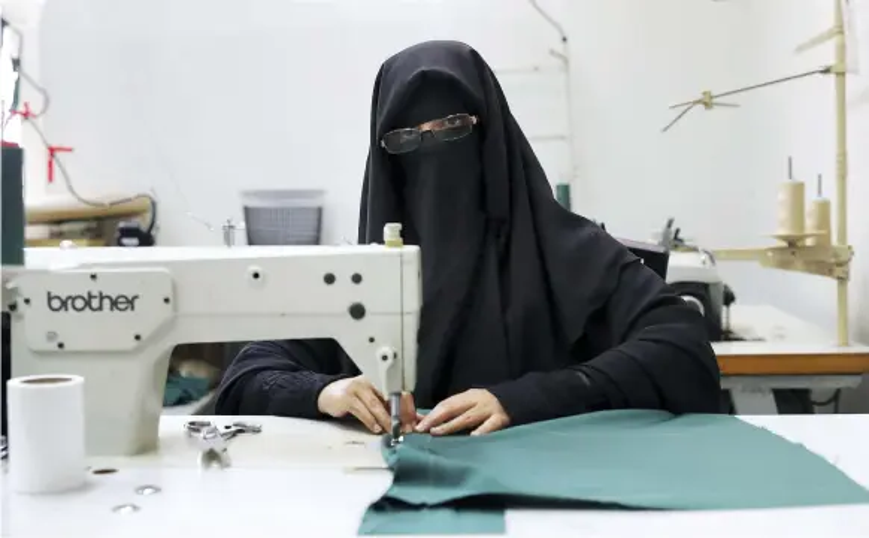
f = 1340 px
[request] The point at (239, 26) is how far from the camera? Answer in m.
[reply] 3.918m
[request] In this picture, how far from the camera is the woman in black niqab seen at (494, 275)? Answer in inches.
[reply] 74.6in
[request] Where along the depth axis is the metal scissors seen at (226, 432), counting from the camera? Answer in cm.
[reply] 160.8cm
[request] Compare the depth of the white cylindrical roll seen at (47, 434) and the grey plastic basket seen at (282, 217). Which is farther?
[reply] The grey plastic basket
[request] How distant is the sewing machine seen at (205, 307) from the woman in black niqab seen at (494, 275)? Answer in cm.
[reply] 49.4cm
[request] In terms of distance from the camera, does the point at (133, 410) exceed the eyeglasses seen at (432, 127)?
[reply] No
